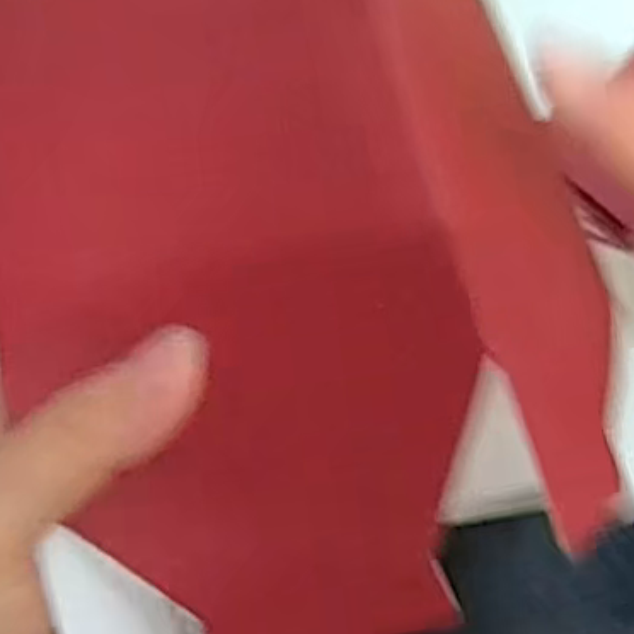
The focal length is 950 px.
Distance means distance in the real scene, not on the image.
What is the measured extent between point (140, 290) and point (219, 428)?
32mm

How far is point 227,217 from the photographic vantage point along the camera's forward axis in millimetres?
193

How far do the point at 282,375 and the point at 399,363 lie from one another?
2.5cm

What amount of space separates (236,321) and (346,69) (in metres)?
0.055

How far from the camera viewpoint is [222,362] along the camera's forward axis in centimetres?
19.6

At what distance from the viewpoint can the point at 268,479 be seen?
0.645 feet

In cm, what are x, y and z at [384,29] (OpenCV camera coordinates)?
(1.3, -5.3, 17.5)

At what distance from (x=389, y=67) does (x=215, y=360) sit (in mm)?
68

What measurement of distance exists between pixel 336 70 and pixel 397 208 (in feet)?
0.094

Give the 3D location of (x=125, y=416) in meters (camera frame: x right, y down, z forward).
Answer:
(-0.036, 0.019, 0.187)

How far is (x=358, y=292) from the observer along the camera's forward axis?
18.5 centimetres

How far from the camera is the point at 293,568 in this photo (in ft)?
0.642

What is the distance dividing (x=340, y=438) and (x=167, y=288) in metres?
0.046

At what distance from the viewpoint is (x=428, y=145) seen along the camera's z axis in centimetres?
17.5

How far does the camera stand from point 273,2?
0.183 metres

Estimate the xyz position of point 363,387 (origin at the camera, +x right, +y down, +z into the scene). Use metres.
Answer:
(0.010, 0.014, 0.188)

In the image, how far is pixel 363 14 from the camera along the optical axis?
0.176 meters

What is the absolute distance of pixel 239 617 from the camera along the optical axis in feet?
0.652
